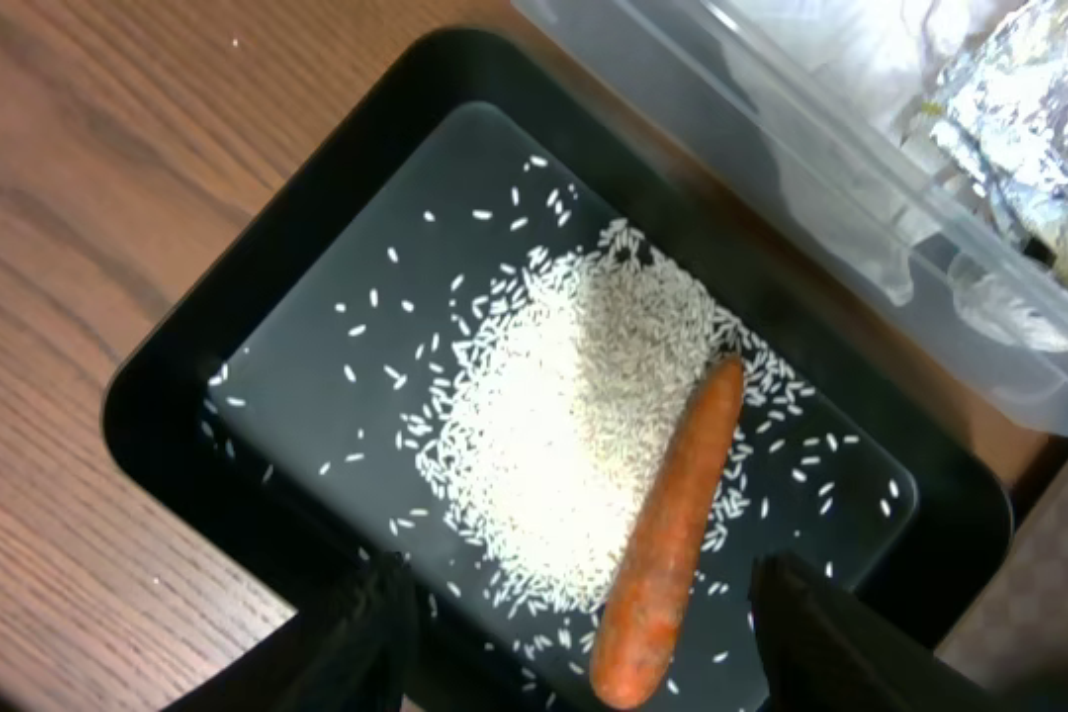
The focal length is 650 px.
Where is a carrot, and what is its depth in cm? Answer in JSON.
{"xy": [637, 635], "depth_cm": 22.5}
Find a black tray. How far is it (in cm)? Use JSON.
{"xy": [465, 95], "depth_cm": 24.4}
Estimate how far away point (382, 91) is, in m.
0.211
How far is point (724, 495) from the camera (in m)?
0.256
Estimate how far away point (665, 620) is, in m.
0.226
